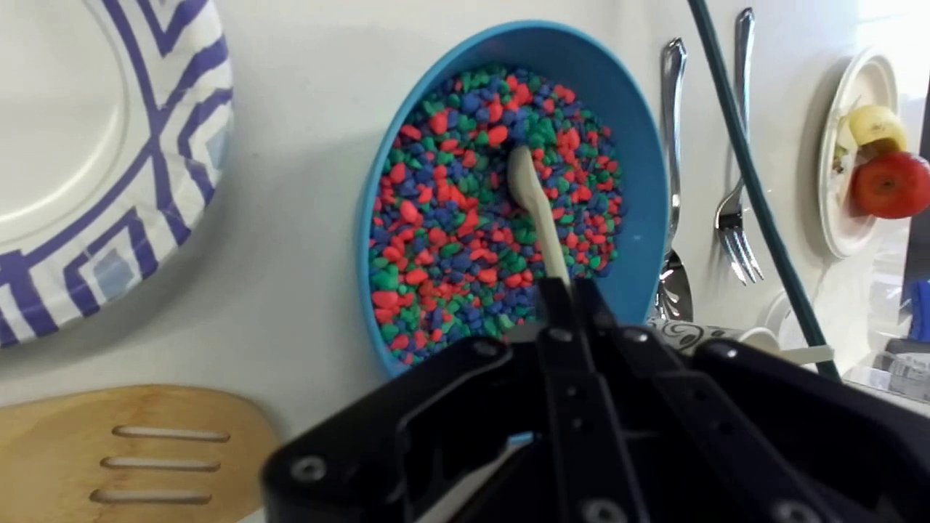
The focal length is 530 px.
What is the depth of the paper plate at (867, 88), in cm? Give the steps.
Actual size ≈ 20.6 cm
Edge pixels: (834, 254), (874, 50)
Size in pixels = √((874 - 834)² + (254 - 50)²) = 208 px
Distance from the camera = focal length · actual size / size in pixels = 530 · 20.6 / 208 = 52.5 cm
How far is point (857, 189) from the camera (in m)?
0.595
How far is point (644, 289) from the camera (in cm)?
27.8
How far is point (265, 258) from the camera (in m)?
0.217
